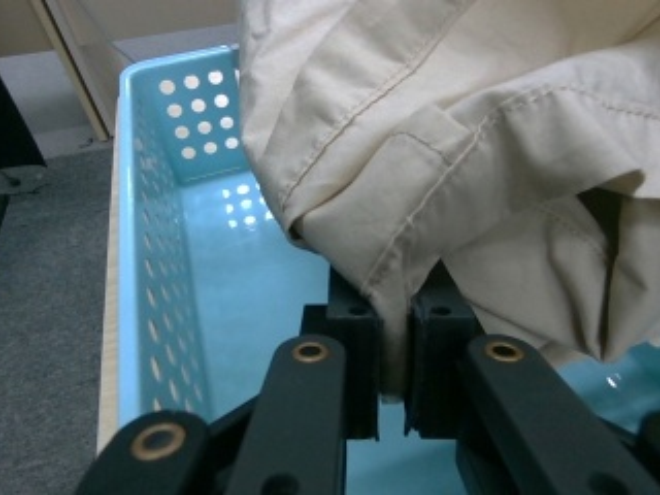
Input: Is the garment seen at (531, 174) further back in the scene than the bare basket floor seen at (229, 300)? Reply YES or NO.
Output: NO.
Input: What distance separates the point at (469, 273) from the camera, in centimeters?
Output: 9.9 centimeters.
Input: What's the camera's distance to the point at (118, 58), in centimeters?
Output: 152.4 centimeters.
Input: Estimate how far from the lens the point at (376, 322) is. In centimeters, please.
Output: 8.0 centimeters.
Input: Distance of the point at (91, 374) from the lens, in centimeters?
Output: 99.1 centimeters.
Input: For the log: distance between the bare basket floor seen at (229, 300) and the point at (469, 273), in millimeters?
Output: 170 millimeters.
